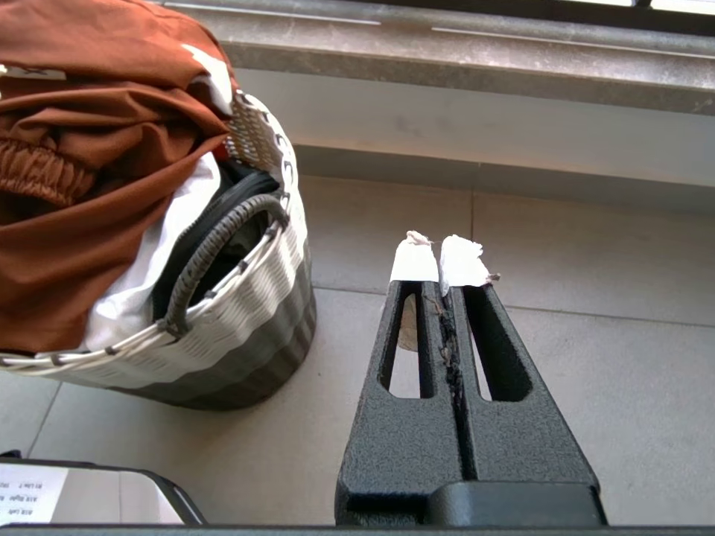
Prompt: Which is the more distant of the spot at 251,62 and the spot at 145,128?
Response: The spot at 251,62.

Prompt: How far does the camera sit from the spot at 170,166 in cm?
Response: ~44.1 centimeters.

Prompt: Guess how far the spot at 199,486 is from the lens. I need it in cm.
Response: ~68.9 centimeters.

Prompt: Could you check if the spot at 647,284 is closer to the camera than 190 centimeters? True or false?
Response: True.

